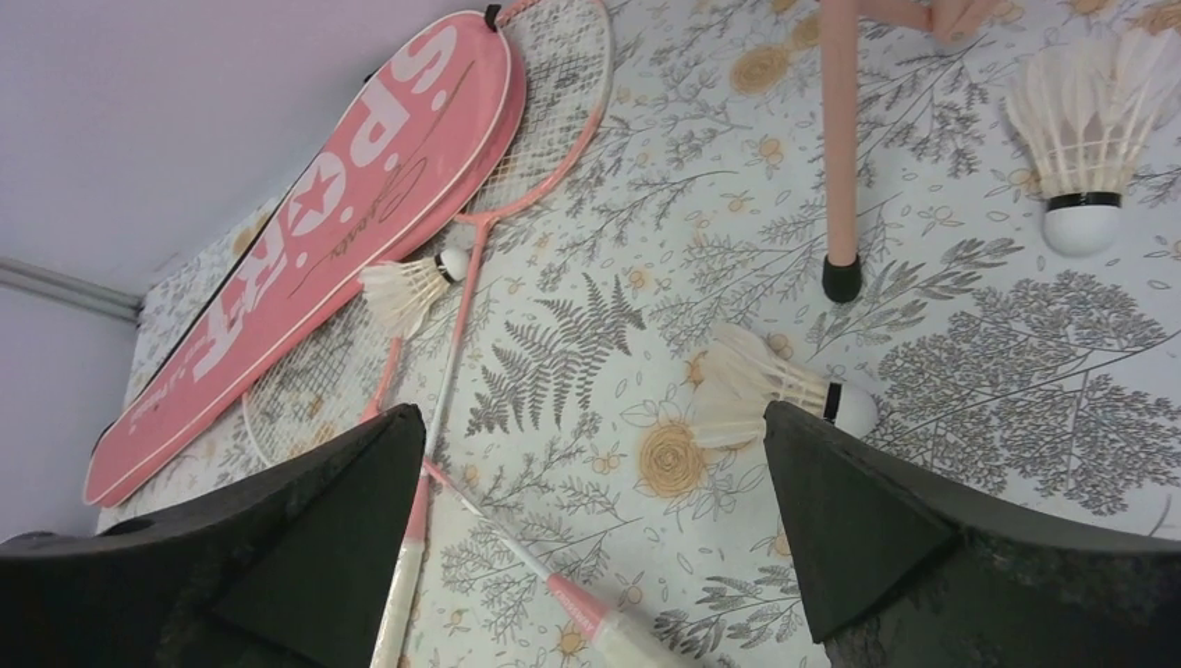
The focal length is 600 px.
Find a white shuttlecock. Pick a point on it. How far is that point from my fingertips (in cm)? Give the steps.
Where the fingertips would meet: at (592, 415), depth ≈ 14.9 cm
White shuttlecock: at (752, 379), depth ≈ 29.0 cm
Ahead = object depth - fingertip depth = 29.0 - 14.9 = 14.1 cm
Right of the fingertips ≈ 7.6 cm
Down from the fingertips ≈ 0.0 cm
Total distance = √(ahead² + right² + down²) = √(14.1² + 7.6² + 0.0²) = 16.0 cm
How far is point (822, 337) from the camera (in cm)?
32.4
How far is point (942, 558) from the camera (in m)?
0.073
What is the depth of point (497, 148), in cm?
49.5
